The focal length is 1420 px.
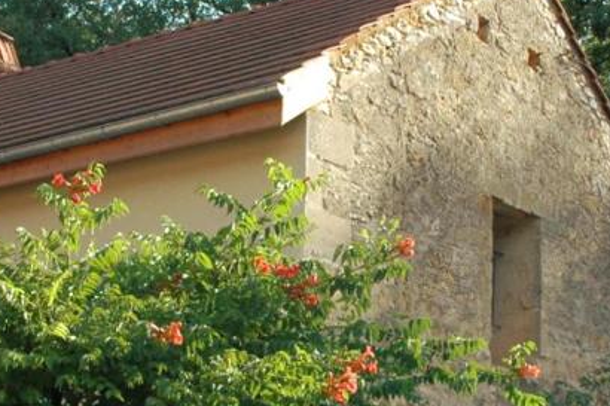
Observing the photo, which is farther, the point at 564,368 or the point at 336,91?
the point at 564,368

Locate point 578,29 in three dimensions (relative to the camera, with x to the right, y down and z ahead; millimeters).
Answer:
(5319, -3396, 28941)

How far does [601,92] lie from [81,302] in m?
9.60

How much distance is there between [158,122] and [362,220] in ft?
5.77

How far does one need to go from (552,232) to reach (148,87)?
13.2ft

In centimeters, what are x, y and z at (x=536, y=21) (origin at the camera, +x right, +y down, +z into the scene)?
(216, -170, 1381)

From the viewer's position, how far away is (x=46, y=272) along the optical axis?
610 cm

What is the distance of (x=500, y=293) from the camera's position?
13.3m

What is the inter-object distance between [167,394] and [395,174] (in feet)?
20.0

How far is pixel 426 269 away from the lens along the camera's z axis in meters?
11.8

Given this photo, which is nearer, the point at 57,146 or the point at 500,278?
the point at 57,146

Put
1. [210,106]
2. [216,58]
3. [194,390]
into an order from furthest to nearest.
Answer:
[216,58], [210,106], [194,390]

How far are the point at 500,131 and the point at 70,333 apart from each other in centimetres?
782

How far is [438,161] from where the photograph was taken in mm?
12149

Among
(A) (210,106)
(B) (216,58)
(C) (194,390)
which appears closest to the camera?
(C) (194,390)

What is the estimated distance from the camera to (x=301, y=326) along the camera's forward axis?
6.59m

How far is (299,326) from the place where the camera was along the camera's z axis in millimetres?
6586

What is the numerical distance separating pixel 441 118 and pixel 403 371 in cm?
557

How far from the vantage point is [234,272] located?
6.42 meters

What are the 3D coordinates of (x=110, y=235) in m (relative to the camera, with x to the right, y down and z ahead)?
(-1.51, 0.25, 10.96)

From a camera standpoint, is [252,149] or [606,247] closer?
[252,149]

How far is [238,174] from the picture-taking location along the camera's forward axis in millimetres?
10681

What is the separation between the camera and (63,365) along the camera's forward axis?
5.81m
